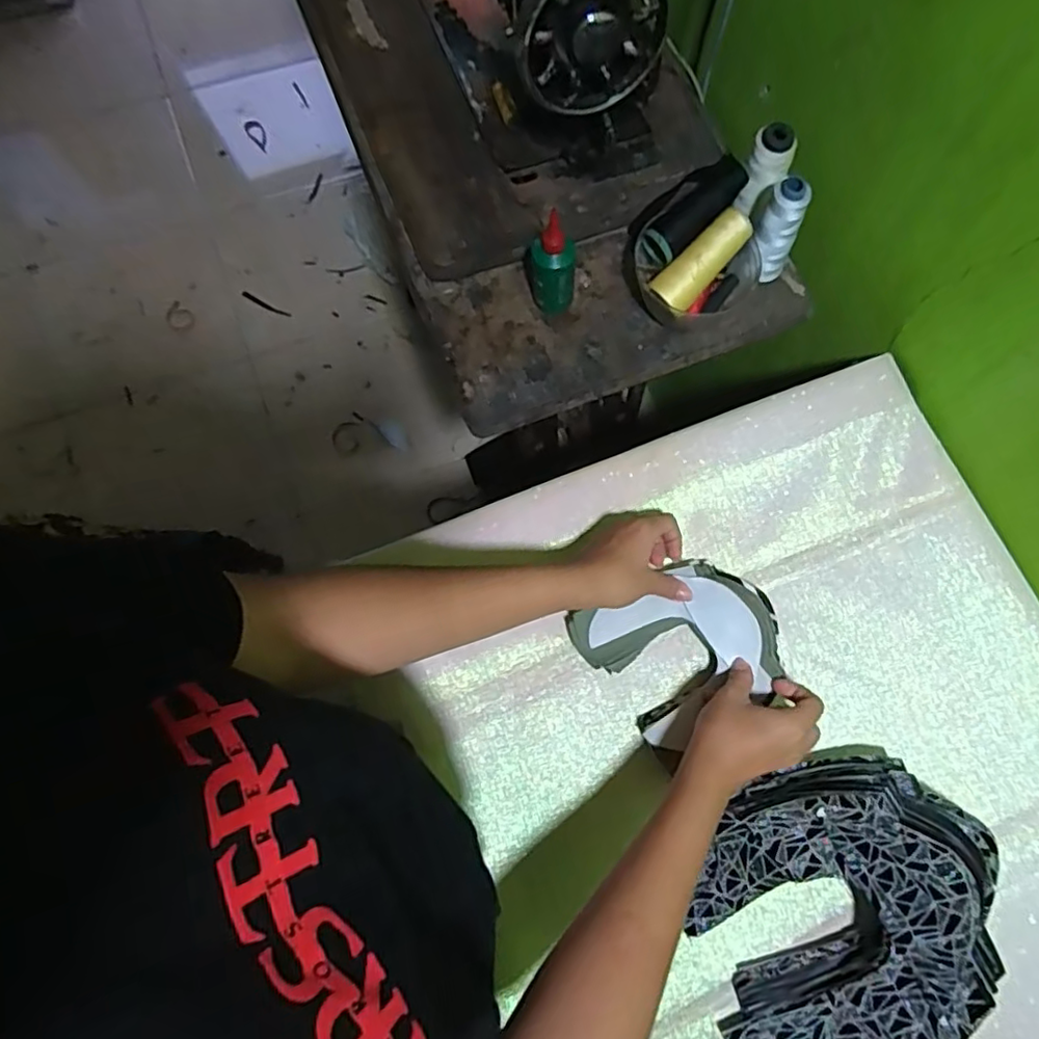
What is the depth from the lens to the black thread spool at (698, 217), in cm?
61.6
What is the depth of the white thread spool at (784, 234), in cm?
63.0
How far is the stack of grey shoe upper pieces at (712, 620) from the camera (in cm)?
54.2
